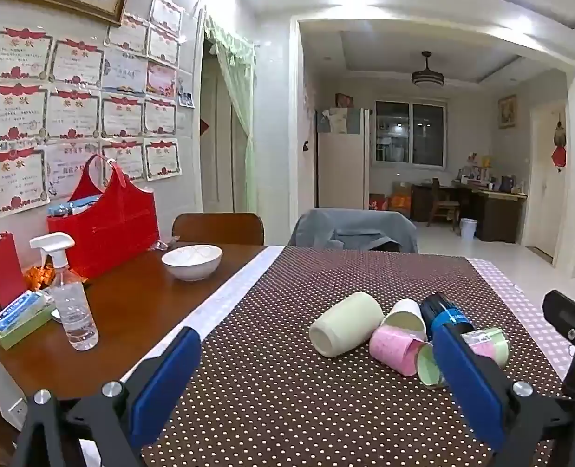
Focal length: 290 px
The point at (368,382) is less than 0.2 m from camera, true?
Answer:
No
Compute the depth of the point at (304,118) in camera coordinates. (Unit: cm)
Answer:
It's about 287.5 cm away.
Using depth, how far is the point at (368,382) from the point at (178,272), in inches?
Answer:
Estimated: 20.8 in.
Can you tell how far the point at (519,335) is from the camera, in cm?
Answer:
Estimated at 37.7 cm.
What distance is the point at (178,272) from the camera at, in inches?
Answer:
I'd say 27.1 in.
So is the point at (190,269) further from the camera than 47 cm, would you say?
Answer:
Yes
